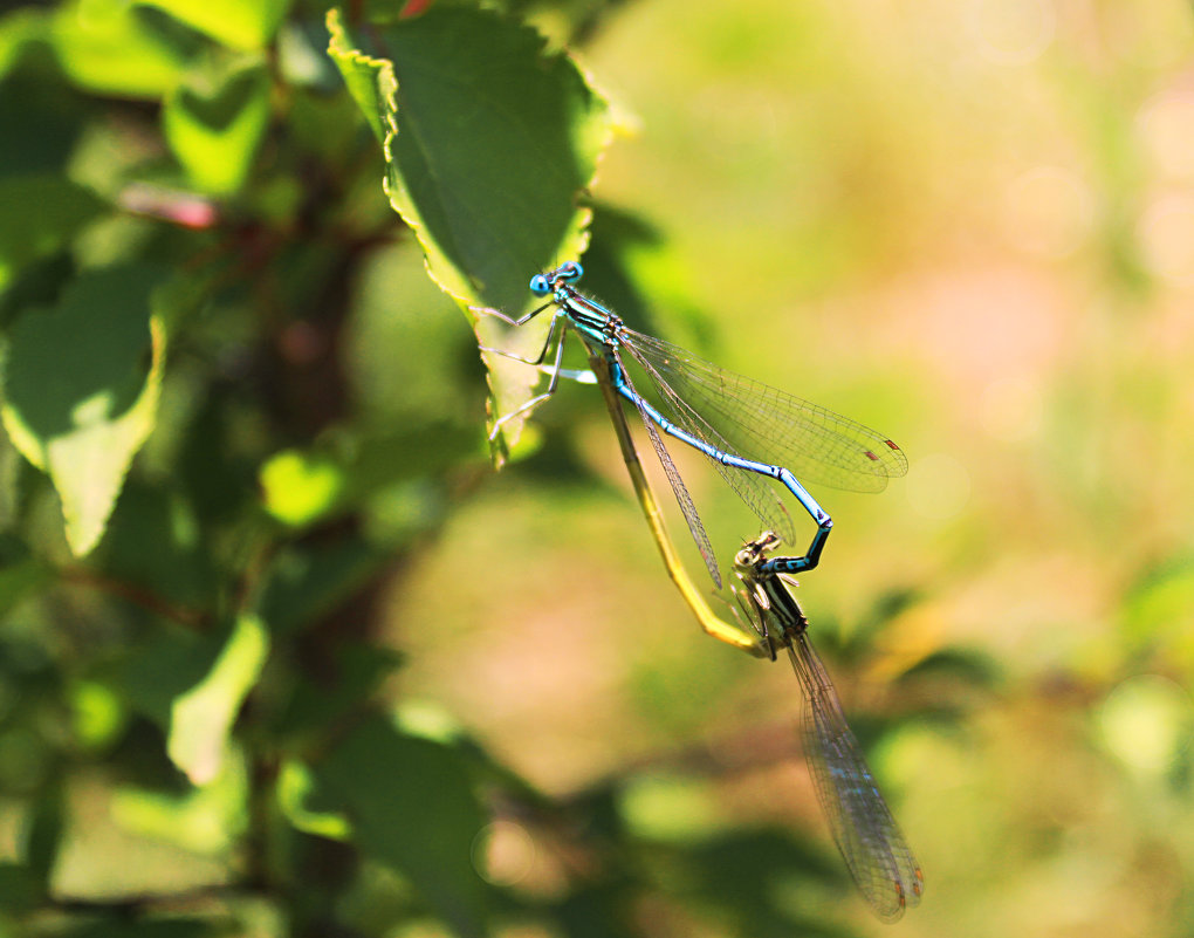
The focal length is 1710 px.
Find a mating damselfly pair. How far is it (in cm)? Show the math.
Pixel: (762, 591)
Opposite edges: (571, 261), (919, 897)
Size in the image = sqrt((919 - 571)^2 + (897 - 261)^2) = 725 px
True size: about 5.1 cm
Depth = focal length * true size / size in the image = 1710 * 5.1 / 725 = 12.0 cm
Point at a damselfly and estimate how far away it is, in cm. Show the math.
Pixel: (718, 418)
Opposite edges: (485, 310), (879, 490)
Size in the image = sqrt((879 - 485)^2 + (490 - 310)^2) = 433 px
True size: about 3.1 cm
Depth = focal length * true size / size in the image = 1710 * 3.1 / 433 = 12.2 cm
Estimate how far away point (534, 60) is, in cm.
9.3
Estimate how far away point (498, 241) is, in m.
0.090
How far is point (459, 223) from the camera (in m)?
0.090
